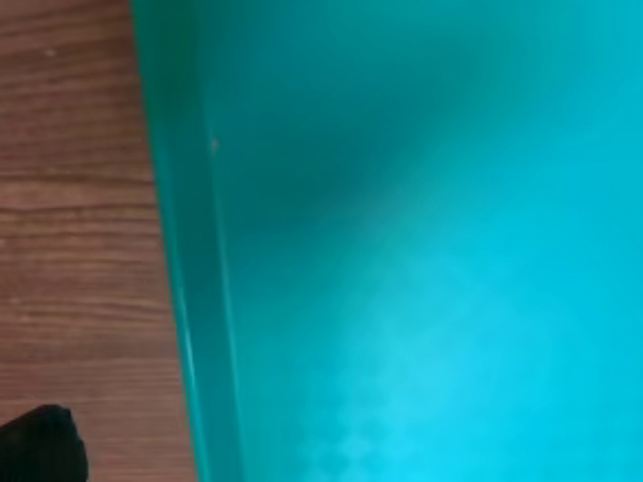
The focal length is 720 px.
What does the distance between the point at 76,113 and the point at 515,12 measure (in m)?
0.15

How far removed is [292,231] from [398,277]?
0.145ft

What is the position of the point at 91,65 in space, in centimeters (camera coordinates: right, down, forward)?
(-7.5, -5.9, 24.8)

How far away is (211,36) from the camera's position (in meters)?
0.24

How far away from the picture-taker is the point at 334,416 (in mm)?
310

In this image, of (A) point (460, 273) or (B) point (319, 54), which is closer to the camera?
(B) point (319, 54)

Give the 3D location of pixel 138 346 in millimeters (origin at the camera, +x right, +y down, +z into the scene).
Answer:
(-71, 41, 301)

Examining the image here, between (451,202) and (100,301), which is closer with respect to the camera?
(451,202)

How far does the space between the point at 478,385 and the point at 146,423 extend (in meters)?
0.14

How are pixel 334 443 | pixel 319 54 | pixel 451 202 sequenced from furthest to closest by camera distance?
pixel 334 443 > pixel 451 202 > pixel 319 54

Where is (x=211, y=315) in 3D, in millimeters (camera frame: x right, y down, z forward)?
(-40, 27, 283)

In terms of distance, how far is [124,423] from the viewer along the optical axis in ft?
1.05

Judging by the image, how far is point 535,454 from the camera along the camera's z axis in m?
0.31

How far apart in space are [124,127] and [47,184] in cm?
3.7

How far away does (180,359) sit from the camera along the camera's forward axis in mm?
284

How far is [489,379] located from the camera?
0.30 meters

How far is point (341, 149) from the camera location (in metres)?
0.25

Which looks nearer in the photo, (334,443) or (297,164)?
(297,164)

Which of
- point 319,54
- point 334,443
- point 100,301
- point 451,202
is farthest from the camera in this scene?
point 334,443

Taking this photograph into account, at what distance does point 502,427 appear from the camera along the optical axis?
0.31m

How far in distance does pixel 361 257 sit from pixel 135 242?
3.28 inches

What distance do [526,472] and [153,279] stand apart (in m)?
0.18

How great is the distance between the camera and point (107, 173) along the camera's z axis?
0.874 ft
